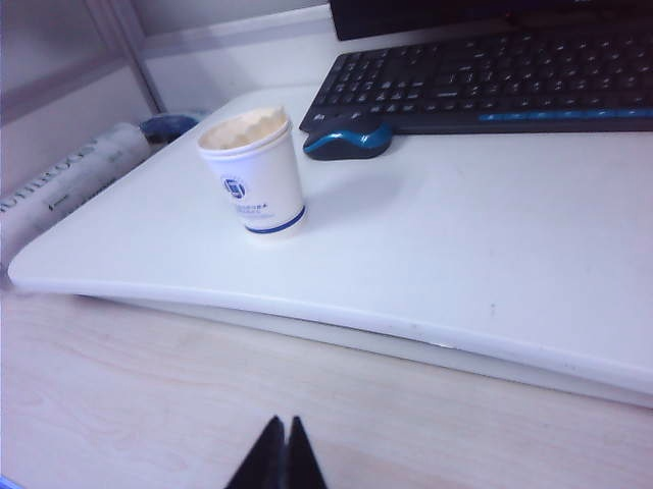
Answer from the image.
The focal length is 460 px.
(1) Need depth of pixel (412, 138) from the camera.
Solution: approximately 0.491 m
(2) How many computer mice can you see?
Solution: There is one computer mouse.
(3) Given pixel (365, 117) and the spot located at (490, 256), return the one farther from the camera.
Solution: pixel (365, 117)
(4) From this vantage point, how far off is the spot located at (252, 175)?
Solution: approximately 0.345 m
(5) Give the depth of pixel (588, 182) relative to the camera.
Solution: approximately 0.358 m
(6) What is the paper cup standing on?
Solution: The raised white board
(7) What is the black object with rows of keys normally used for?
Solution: Typing on a computer
